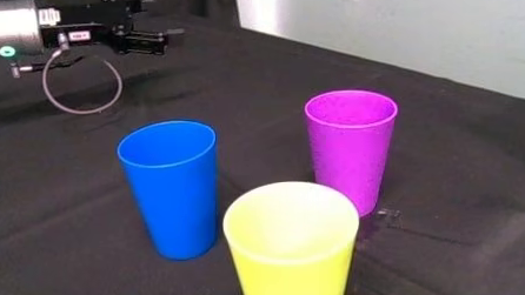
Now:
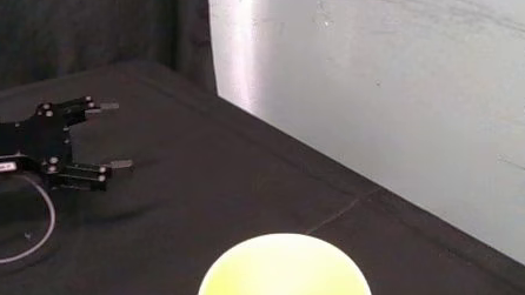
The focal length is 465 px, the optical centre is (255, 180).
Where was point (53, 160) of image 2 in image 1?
[120, 27]
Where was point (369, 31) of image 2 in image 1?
out of view
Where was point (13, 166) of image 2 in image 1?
[88, 35]
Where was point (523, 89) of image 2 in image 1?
out of view
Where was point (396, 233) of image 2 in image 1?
[411, 90]
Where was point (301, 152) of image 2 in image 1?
[325, 53]
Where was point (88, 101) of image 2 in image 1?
out of view
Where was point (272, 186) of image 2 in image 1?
[300, 73]
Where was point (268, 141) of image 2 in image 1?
[295, 50]
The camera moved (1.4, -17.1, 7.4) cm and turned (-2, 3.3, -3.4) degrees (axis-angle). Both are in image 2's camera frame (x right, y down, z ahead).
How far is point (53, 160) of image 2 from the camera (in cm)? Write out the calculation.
In image 1: (120, 27)
Lens distortion: small
Without the rotation = (120, 27) rotated by (2, -3.3, 3.4) degrees = (99, -3)
Shift in y = -3 - 160 = -163 px
Pixels from centre = -3 - 180 = -183 px
Depth = (focal length * move down - pixels from centre * move ahead) / shift = (465 * (-17.1) - (-183) * 7.4) / (-163) = (-7951.5 - (-1354.2)) / (-163) = -6597.3 / (-163) = 40.5 cm
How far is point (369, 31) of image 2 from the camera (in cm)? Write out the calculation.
In image 1: out of view, so can't triangulate
Depth by eye ≈ 81.6 cm
